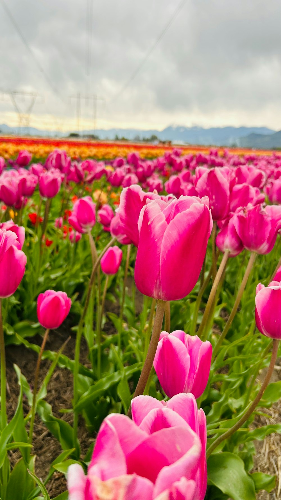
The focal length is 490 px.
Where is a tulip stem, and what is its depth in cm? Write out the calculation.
Location: (79, 338)
Edges: (77, 449), (112, 238)
Apparent span = √((112 − 77)² + (449 − 238)²) = 214 px
Real span ≈ 25.6 cm
Depth = focal length × real span / apparent span = 490 × 25.6 / 214 = 58.6 cm
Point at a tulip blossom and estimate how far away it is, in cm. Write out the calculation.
Location: (171, 247)
Edges: (157, 298), (186, 196)
Apparent span = √((186 − 157)² + (298 − 196)²) = 106 px
Real span ≈ 7.3 cm
Depth = focal length × real span / apparent span = 490 × 7.3 / 106 = 33.7 cm
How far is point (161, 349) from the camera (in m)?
0.360
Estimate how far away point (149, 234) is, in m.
0.335
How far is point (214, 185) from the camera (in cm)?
53.4
